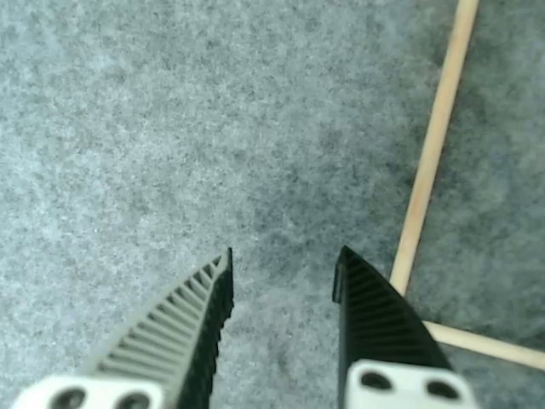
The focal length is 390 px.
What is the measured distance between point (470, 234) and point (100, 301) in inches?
4.82

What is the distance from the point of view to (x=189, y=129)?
0.12m

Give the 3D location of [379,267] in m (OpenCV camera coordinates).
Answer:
(0.037, 0.021, 0.124)

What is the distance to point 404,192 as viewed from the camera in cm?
11.8

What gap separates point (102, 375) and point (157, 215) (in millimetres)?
59

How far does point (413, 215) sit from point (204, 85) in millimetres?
74

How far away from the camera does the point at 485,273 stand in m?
0.12

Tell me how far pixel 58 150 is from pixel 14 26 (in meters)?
0.04

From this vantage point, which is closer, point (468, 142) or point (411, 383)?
point (411, 383)

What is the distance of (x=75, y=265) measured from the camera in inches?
5.26

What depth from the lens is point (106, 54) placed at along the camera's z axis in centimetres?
12.0

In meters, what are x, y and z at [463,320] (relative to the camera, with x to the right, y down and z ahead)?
(0.063, 0.038, 0.122)

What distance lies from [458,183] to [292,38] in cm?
6.5

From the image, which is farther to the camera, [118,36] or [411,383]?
[118,36]

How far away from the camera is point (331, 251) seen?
124 mm

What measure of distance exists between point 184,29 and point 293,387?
0.394 feet

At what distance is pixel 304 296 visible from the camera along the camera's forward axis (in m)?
0.13

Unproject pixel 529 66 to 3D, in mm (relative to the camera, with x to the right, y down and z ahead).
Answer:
(74, -38, 108)

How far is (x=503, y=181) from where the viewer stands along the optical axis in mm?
114

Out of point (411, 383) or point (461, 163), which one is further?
point (461, 163)

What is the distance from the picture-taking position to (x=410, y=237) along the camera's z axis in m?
0.12
